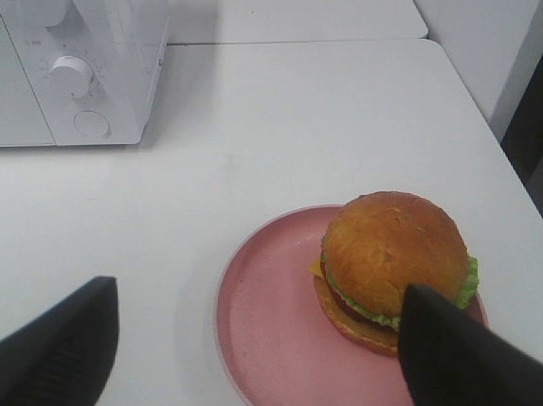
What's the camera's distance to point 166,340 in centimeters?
Around 38.1 cm.
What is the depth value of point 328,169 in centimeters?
Around 51.2 cm.
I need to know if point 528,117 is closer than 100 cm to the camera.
Yes.
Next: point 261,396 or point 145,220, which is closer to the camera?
Point 261,396.
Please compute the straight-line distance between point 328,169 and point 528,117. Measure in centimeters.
Around 24.8 cm.
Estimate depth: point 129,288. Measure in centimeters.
Around 41.4 cm.
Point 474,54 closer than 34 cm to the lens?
No.
